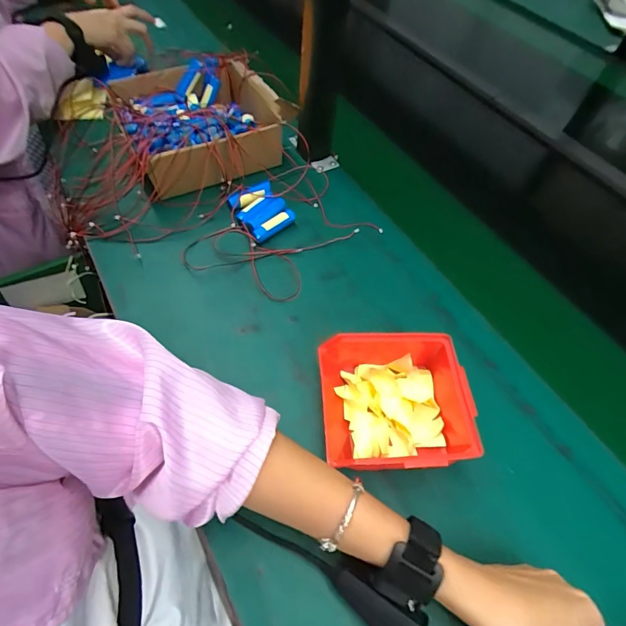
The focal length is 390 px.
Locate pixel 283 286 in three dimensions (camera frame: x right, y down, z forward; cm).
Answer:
(-3.7, -3.4, 48.8)

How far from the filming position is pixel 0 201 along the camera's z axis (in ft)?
2.17

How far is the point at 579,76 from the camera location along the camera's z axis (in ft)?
3.51

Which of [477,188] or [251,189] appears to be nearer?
[251,189]

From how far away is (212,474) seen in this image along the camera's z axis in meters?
0.26

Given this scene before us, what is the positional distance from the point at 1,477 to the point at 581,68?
1.45 m

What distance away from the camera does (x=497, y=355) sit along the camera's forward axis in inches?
18.06

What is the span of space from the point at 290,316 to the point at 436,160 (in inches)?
44.30

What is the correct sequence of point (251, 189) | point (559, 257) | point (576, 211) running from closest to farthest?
point (251, 189)
point (576, 211)
point (559, 257)

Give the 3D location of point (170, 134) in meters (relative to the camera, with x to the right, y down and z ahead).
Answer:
(-0.189, -0.237, 0.514)

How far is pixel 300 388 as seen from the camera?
42.5cm

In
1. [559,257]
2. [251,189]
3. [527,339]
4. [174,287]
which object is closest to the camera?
[174,287]

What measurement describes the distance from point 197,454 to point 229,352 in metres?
0.19

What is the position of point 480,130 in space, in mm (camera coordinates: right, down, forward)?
(527, -577, 1219)

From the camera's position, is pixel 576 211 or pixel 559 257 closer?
pixel 576 211

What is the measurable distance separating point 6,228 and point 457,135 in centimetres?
123.0

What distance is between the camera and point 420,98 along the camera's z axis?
3.609ft

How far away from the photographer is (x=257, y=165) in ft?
1.86

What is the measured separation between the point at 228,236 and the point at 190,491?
1.095 feet

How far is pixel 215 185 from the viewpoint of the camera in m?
0.56

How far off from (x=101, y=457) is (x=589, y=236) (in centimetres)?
166.3

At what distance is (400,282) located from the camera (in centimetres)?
50.9

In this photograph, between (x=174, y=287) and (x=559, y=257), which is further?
(x=559, y=257)
